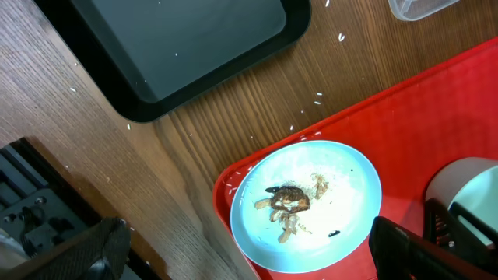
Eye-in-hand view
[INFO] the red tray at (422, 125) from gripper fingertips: 30.1 cm.
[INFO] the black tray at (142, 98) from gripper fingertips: 20.3 cm.
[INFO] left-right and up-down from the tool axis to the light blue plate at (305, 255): 7.5 cm right, 21.4 cm down.
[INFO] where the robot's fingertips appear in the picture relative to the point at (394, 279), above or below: Above.
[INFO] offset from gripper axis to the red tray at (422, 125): 21.1 cm right, 4.5 cm down.
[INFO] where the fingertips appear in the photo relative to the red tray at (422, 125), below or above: Below.
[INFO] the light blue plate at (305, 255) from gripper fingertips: 28.0 cm.
